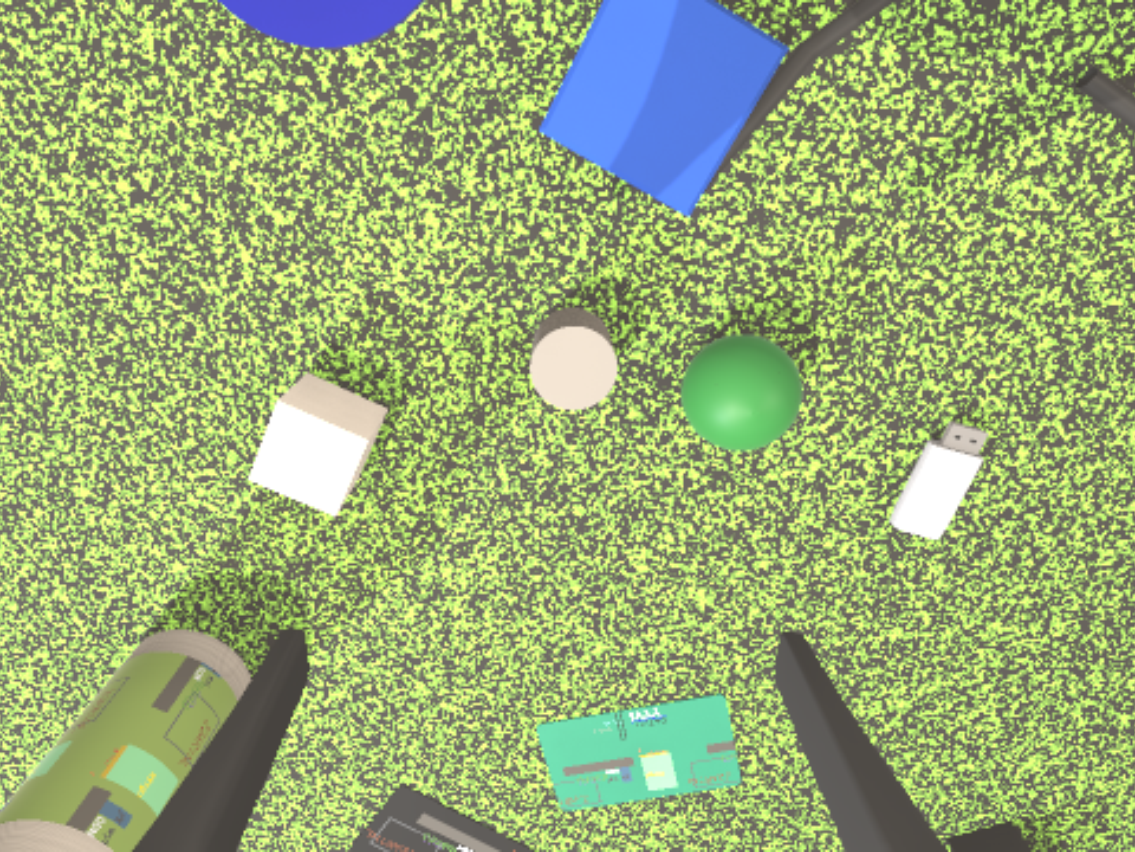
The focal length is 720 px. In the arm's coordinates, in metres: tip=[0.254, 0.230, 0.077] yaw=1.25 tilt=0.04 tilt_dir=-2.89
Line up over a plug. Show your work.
Plug: at (939, 481)
Going straight down, the gripper lands at: (548, 400)
Error right in the picture: about 0.145 m
Error up in the picture: about -0.036 m
Picture right, in the arm's axes = (cos(yaw), sin(yaw)) = (cos(1.25), sin(1.25)) = (0.315, 0.949)
Picture up, in the arm's axes = (-sin(yaw), cos(yaw)) = (-0.949, 0.315)
Move = error right * picture right + error up * picture up = 0.145 * (0.315, 0.949) + (-0.036) * (-0.949, 0.315) = (0.080, 0.126) m
Goal = tip + move = (0.254, 0.230) + (0.080, 0.126) = (0.334, 0.356) m
Distance to move = sqrt(0.080^2 + 0.126^2) = 0.149 m
Already lined up (within 0.02 m)? 0.149 >= 0.02, so no
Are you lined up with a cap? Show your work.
Cap: at (573, 358)
Going straight down, the gripper lands at: (548, 400)
Error right in the picture: about 0.008 m
Error up in the picture: about 0.015 m
Picture right, in the arm's axes = (cos(yaw), sin(yaw)) = (cos(1.25), sin(1.25)) = (0.315, 0.949)
Picture up, in the arm's axes = (-sin(yaw), cos(yaw)) = (-0.949, 0.315)
Move = error right * picture right + error up * picture up = 0.008 * (0.315, 0.949) + 0.015 * (-0.949, 0.315) = (-0.012, 0.012) m
Goal = tip + move = (0.254, 0.230) + (-0.012, 0.012) = (0.242, 0.242) m
Distance to move = sqrt((-0.012)^2 + 0.012^2) = 0.017 m
Lined up (within 0.02 m)? 0.017 < 0.02, so yes
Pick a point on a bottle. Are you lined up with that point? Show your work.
Bottle: at (124, 751)
Going straight down, the gripper lands at: (548, 400)
Error right in the picture: about -0.149 m
Error up in the picture: about -0.120 m
Picture right, in the arm's axes = (cos(yaw), sin(yaw)) = (cos(1.25), sin(1.25)) = (0.315, 0.949)
Picture up, in the arm's axes = (-sin(yaw), cos(yaw)) = (-0.949, 0.315)
Move = error right * picture right + error up * picture up = -0.149 * (0.315, 0.949) + (-0.120) * (-0.949, 0.315) = (0.067, -0.179) m
Goal = tip + move = (0.254, 0.230) + (0.067, -0.179) = (0.321, 0.051) m
Distance to move = sqrt(0.067^2 + (-0.179)^2) = 0.191 m
Lined up (within 0.02 m)? 0.191 >= 0.02, so no
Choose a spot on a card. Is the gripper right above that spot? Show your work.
Card: at (641, 753)
Going straight down, the gripper lands at: (548, 400)
Error right in the picture: about 0.044 m
Error up in the picture: about -0.180 m
Picture right, in the arm's axes = (cos(yaw), sin(yaw)) = (cos(1.25), sin(1.25)) = (0.315, 0.949)
Picture up, in the arm's axes = (-sin(yaw), cos(yaw)) = (-0.949, 0.315)
Move = error right * picture right + error up * picture up = 0.044 * (0.315, 0.949) + (-0.180) * (-0.949, 0.315) = (0.185, -0.015) m
Goal = tip + move = (0.254, 0.230) + (0.185, -0.015) = (0.439, 0.215) m
Distance to move = sqrt(0.185^2 + (-0.015)^2) = 0.186 m
Lined up (within 0.02 m)? 0.186 >= 0.02, so no
